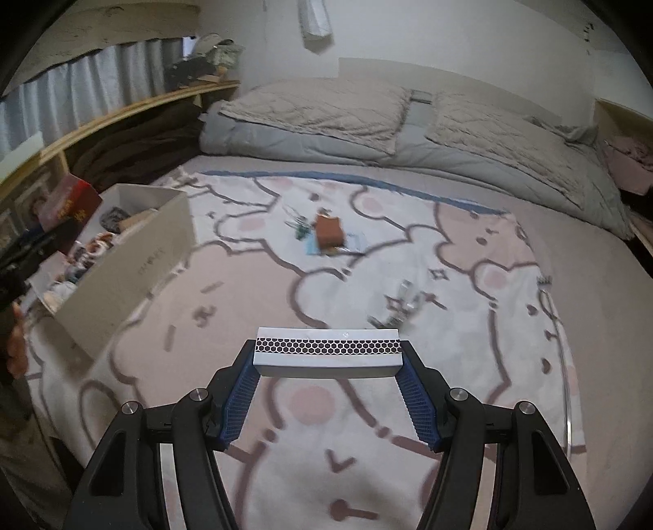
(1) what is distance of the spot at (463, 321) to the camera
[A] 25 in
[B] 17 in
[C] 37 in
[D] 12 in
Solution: D
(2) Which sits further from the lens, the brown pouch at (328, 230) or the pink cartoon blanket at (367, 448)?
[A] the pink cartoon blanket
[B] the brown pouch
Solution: B
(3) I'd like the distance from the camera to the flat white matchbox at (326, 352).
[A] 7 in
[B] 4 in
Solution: B
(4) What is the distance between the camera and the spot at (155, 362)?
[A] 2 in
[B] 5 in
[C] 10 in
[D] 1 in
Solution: C
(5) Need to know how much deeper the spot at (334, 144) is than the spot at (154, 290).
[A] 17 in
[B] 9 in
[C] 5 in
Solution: A
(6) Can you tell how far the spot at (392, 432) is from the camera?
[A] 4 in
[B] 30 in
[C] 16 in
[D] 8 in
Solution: D
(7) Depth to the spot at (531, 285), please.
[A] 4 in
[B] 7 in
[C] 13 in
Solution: C
